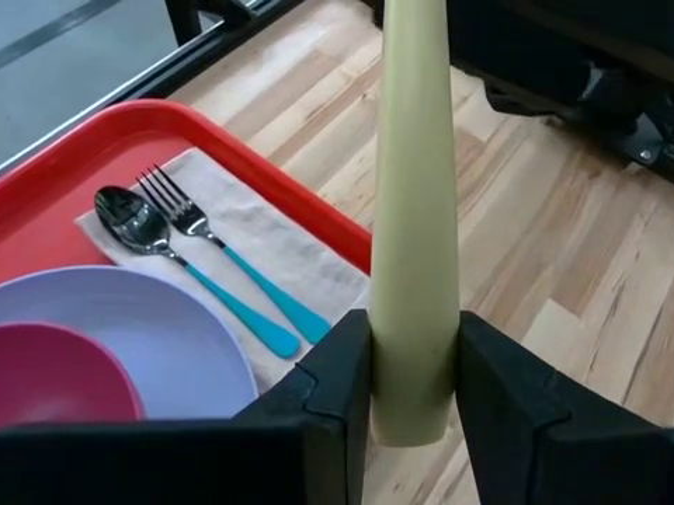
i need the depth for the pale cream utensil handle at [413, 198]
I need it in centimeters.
8.9 cm
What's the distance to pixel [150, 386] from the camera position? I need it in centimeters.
33.4 cm
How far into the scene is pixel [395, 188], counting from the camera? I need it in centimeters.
9.0 cm
